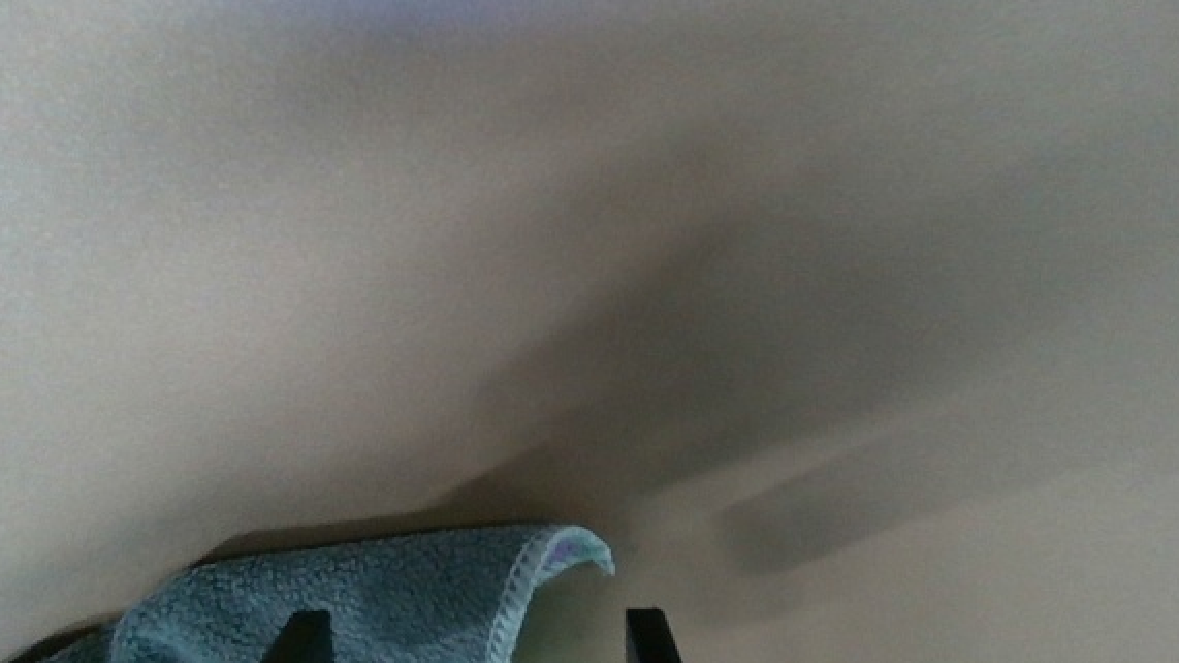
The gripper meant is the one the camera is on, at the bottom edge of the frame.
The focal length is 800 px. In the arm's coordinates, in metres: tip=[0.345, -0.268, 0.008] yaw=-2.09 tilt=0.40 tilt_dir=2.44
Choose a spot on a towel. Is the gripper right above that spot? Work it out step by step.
Towel: pixel (426, 606)
Where the gripper would land: (481, 641)
Gap right in the picture ≈ -0.012 m
Gap up in the picture ≈ 0.006 m
Picture right, in the arm's axes = (cos(yaw), sin(yaw)) = (cos(-2.09), sin(-2.09)) = (-0.496, -0.868)
Picture up, in the arm's axes = (-sin(yaw), cos(yaw)) = (0.868, -0.496)
Move = gap right · picture right + gap up · picture up = -0.012 · (-0.496, -0.868) + 0.006 · (0.868, -0.496) = (0.011, 0.007) m
Goal = tip + move = (0.345, -0.268) + (0.011, 0.007) = (0.356, -0.261) m
Distance to move = √(0.011² + 0.007²) = 0.013 m
Lined up (within 0.02 m)? 0.013 < 0.02, so yes
